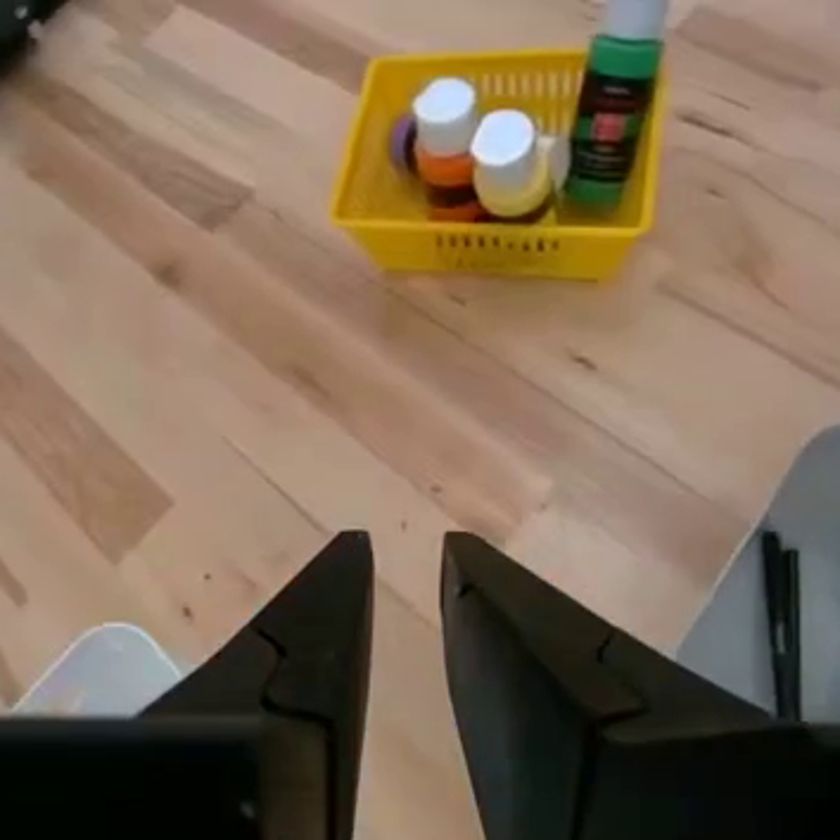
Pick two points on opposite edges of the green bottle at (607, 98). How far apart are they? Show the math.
Real span ~ 3.0 cm
Opposite edges: (583, 93), (645, 107)
Span in the image = sqrt((645 - 583)**2 + (107 - 93)**2) = 64 px
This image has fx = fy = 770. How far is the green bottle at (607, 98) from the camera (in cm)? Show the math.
Distance from the camera = focal length * real span / span in the image = 770 * 3.0 / 64 = 36.1 cm
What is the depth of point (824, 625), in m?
0.309
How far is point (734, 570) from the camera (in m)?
0.325
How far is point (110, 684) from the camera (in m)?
0.326
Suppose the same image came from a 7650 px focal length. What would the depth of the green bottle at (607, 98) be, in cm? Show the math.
Distance from the camera = focal length * real span / span in the image = 7650 * 3.0 / 64 = 358.6 cm
